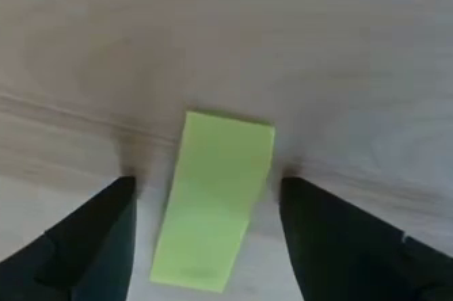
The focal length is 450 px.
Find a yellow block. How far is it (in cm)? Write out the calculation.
Location: (212, 199)
Edges: (168, 193), (252, 212)
Span in pixels = sqrt((252 - 168)^2 + (212 - 193)^2) = 86 px
Physical span: about 2.1 cm
Distance = focal length * physical span / span in pixels = 450 * 2.1 / 86 = 11.0 cm
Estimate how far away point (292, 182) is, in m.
0.102
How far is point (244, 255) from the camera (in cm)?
11.8
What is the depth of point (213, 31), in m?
0.087
